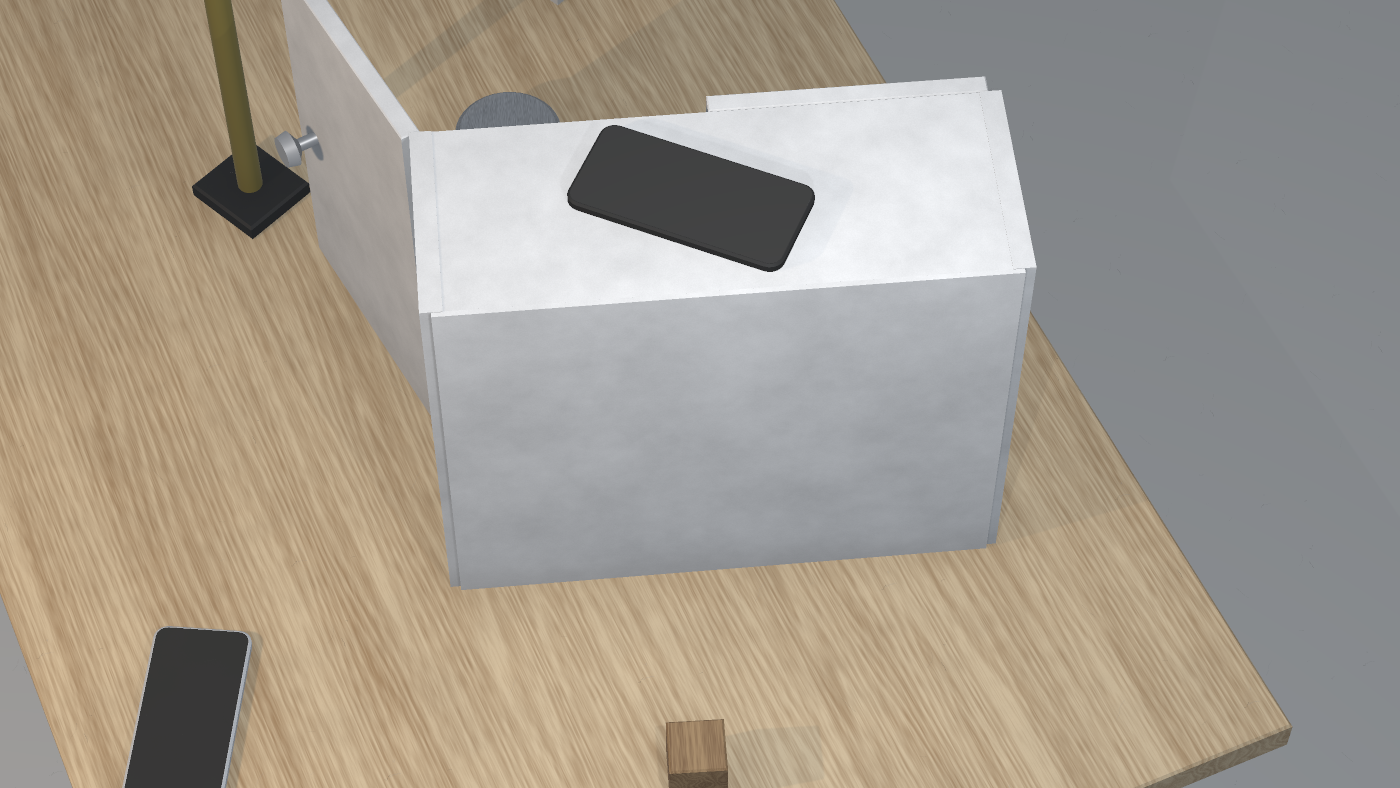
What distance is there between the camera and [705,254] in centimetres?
206.7

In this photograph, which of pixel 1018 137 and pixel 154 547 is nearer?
pixel 154 547

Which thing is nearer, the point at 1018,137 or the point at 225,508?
the point at 225,508

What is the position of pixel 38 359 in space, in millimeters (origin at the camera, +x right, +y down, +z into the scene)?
(-509, -27, 2428)

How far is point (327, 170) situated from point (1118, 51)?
4.441 ft

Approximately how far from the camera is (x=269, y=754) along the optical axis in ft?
7.32

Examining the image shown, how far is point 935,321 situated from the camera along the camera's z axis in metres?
2.09

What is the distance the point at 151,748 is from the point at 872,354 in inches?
22.94

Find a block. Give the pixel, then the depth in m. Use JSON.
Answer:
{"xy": [696, 754], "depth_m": 2.185}

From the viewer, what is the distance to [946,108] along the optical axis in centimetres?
214.0

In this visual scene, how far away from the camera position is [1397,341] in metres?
3.24

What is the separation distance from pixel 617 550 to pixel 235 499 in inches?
11.68

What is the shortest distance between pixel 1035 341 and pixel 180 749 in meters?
0.72

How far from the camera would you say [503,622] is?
2293 millimetres

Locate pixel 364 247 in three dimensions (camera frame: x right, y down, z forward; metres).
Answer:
(-0.250, -0.109, 2.352)

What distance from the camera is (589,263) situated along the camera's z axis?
2.06 meters

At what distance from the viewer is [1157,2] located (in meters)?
3.51
